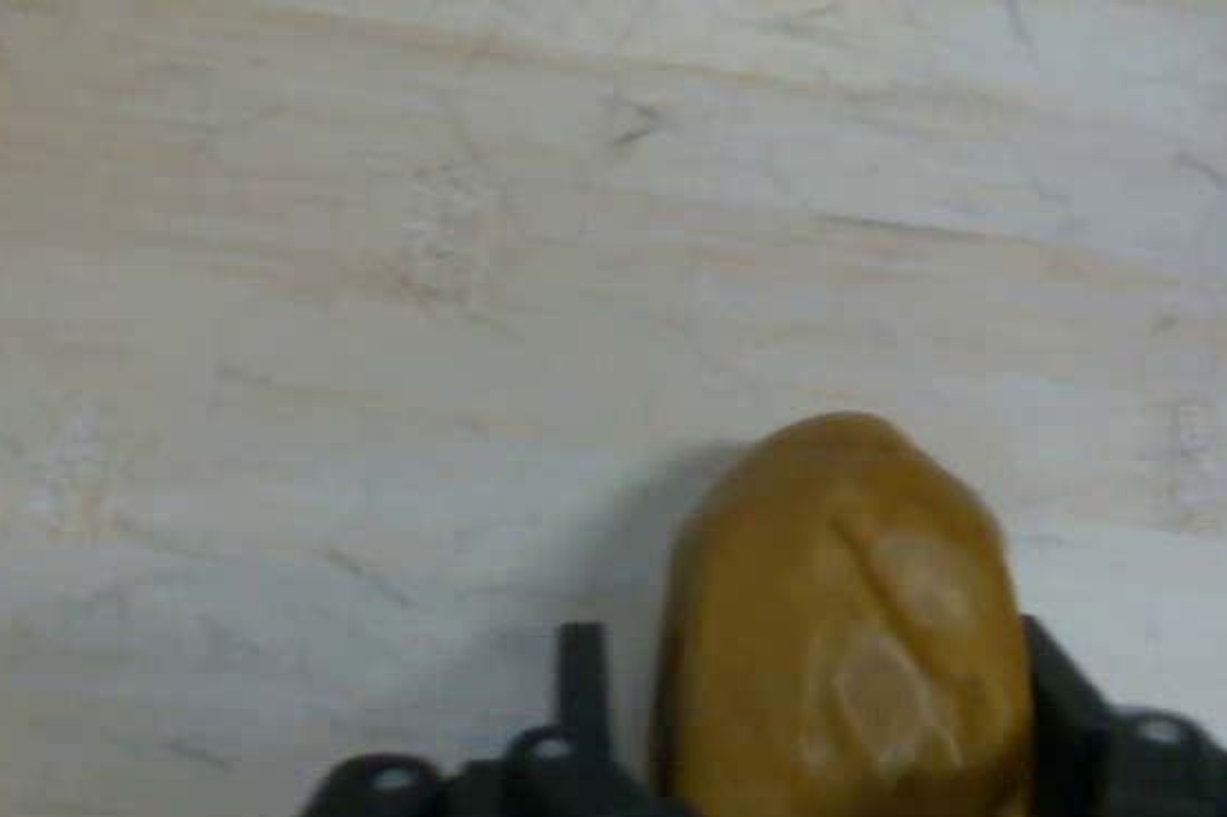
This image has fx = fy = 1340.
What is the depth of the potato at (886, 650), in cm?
16.9
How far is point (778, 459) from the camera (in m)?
0.187
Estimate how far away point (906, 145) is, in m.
0.220
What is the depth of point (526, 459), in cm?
20.6
